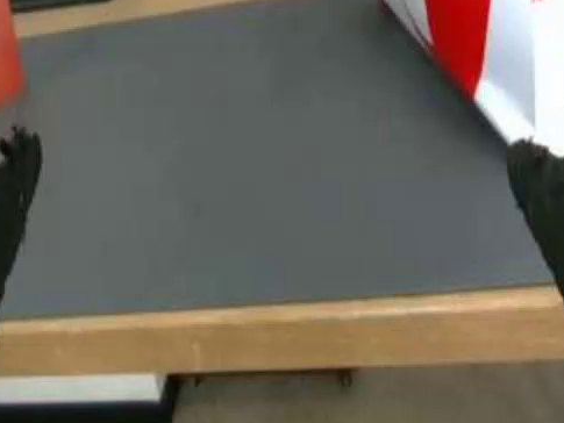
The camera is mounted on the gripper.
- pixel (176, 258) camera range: 11.3 inches.
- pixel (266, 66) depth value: 18.2 inches.
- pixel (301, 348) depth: 9.7 inches.
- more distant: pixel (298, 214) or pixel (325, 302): Pixel (298, 214).
